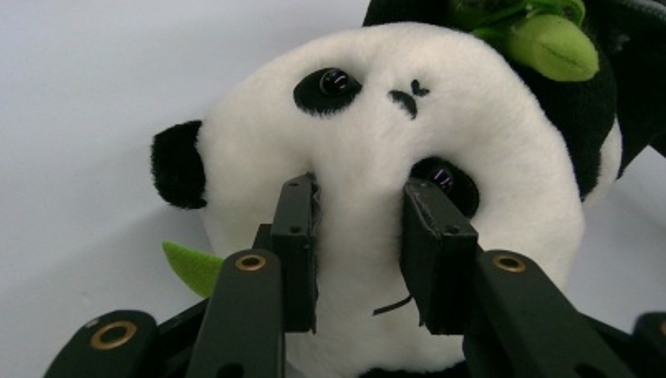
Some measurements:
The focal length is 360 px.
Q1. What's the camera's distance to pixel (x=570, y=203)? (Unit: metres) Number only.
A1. 0.106

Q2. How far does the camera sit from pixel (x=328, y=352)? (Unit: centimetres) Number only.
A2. 11.1

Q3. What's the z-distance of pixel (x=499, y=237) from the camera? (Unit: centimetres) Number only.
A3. 10.5

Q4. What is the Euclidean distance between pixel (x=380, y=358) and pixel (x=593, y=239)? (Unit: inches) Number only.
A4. 10.1

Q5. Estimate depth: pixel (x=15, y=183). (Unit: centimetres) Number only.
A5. 13.7

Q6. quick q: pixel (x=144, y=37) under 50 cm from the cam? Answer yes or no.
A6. yes

